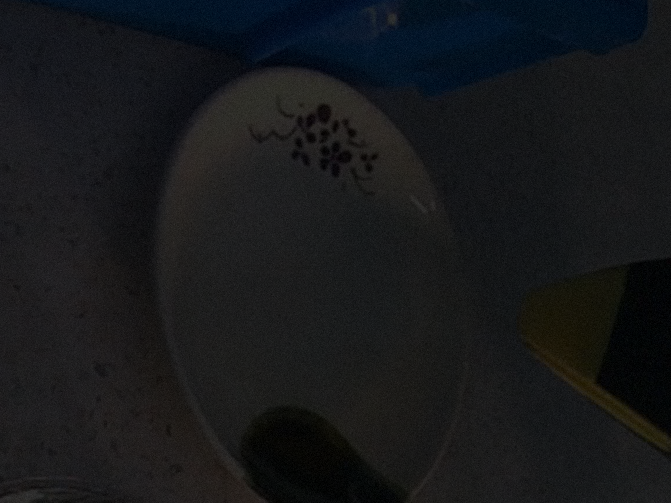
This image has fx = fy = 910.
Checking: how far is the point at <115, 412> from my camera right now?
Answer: 9.8 in.
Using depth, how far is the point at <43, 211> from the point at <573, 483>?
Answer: 11.7 in.
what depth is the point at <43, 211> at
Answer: 9.6 in.
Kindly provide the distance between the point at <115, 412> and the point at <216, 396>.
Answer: 1.5 in.
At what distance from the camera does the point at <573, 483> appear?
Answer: 17.2 in.
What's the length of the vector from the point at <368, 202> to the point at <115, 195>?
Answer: 4.5 in.
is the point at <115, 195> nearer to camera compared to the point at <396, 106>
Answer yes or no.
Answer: Yes.
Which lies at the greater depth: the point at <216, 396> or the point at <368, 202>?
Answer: The point at <368, 202>.
